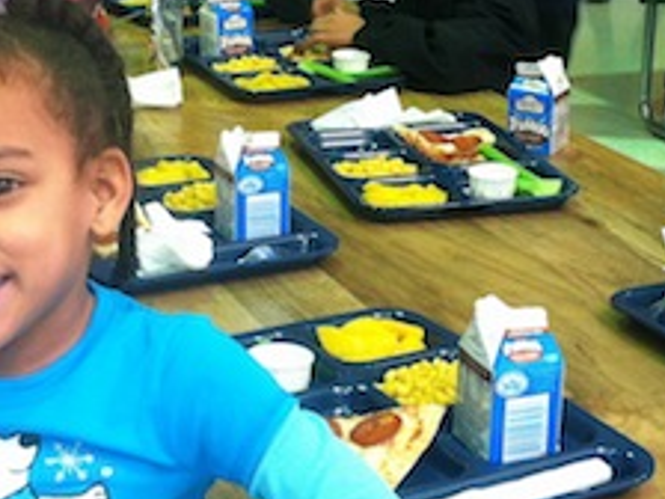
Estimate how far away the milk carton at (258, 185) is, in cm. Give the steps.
Edge pixels: (240, 127), (241, 243)
Physical span ~ 14.3 cm
Span in pixels = sqrt((241 - 240)**2 + (243 - 127)**2) = 116 px
Focal length ~ 1430 px
Depth = focal length * physical span / span in pixels = 1430 * 14.3 / 116 = 176.3 cm
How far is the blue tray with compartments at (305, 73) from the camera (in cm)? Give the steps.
Edge pixels: (204, 81), (392, 68)
Physical span ~ 33.8 cm
Span in pixels = sqrt((392 - 204)**2 + (81 - 68)**2) = 188 px
Depth = focal length * physical span / span in pixels = 1430 * 33.8 / 188 = 257.1 cm
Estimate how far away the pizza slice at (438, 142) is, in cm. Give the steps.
Edge pixels: (397, 135), (493, 139)
Physical span ~ 14.5 cm
Span in pixels = sqrt((493 - 397)**2 + (139 - 135)**2) = 96 px
Depth = focal length * physical span / span in pixels = 1430 * 14.5 / 96 = 216.0 cm
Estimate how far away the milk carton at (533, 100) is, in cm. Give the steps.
Edge pixels: (547, 55), (543, 157)
Physical span ~ 15.6 cm
Span in pixels = sqrt((547 - 543)**2 + (157 - 55)**2) = 102 px
Depth = focal length * physical span / span in pixels = 1430 * 15.6 / 102 = 218.7 cm
